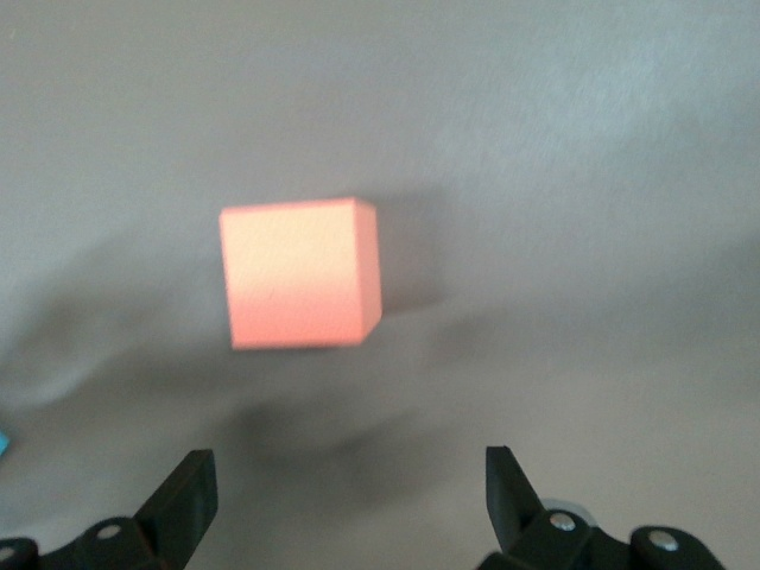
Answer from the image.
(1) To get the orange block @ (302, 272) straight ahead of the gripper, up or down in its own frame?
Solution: up
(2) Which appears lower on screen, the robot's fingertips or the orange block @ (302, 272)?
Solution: the robot's fingertips
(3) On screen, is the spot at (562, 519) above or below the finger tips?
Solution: below
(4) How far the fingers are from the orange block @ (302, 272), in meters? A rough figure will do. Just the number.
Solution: 0.08
